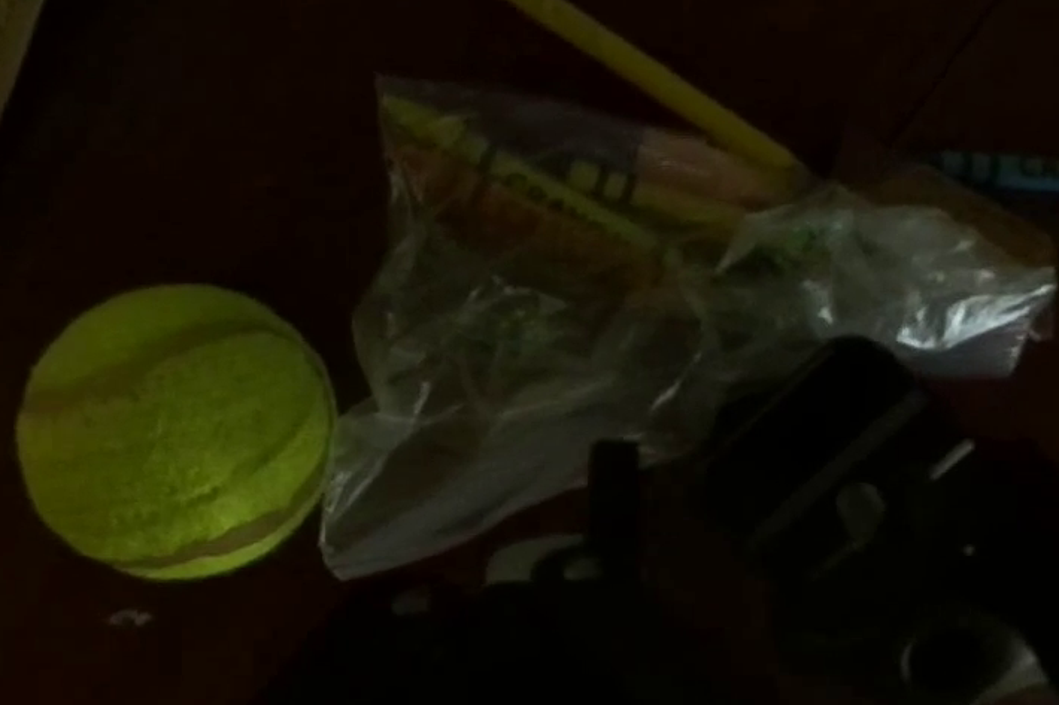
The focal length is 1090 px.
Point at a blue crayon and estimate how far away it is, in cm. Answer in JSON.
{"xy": [986, 169], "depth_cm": 26.1}
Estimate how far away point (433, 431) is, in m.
0.223
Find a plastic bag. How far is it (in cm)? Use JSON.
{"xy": [621, 273], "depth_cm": 24.2}
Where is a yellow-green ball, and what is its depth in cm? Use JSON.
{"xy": [176, 403], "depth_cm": 21.9}
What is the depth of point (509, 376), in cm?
22.2
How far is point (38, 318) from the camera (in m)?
0.264
